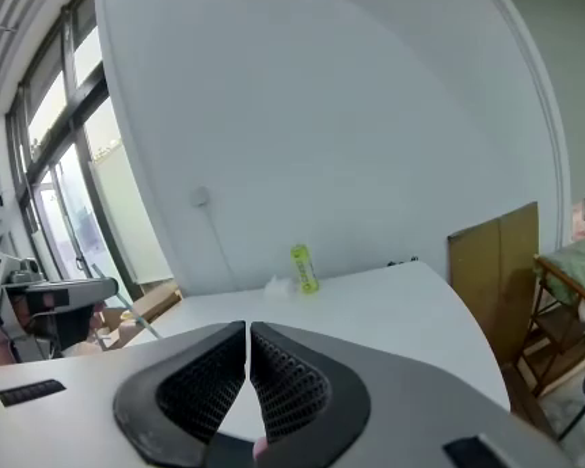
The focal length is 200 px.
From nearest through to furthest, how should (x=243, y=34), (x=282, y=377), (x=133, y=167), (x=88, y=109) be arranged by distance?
(x=282, y=377), (x=243, y=34), (x=133, y=167), (x=88, y=109)

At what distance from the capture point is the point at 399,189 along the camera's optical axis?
823 mm

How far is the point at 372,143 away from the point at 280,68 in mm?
492

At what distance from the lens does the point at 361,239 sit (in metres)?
0.90

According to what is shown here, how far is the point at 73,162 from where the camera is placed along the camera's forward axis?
120.1 cm

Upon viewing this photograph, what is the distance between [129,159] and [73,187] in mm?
1290

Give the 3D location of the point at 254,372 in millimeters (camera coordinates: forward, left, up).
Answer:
(98, 17, -74)

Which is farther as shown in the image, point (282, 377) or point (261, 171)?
point (261, 171)

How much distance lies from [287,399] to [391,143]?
913mm

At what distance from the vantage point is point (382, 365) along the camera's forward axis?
7.3 centimetres

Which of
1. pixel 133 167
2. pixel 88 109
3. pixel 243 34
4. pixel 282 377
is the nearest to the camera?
pixel 282 377

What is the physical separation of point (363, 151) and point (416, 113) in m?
0.28

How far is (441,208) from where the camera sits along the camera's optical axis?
2.711 ft

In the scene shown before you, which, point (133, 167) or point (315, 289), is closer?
point (315, 289)

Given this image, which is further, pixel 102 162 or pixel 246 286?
pixel 102 162

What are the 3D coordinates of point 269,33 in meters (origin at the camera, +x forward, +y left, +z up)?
(0.662, 0.057, 0.868)

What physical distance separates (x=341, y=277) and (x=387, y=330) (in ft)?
1.10

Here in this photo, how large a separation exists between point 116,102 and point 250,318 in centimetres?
136.9

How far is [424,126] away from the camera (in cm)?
73.8

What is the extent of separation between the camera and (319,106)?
2.476 feet

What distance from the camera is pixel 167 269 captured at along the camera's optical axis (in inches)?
54.69

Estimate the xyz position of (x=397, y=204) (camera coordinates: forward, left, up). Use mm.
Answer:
(842, -441, 119)

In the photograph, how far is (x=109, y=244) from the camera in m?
1.38
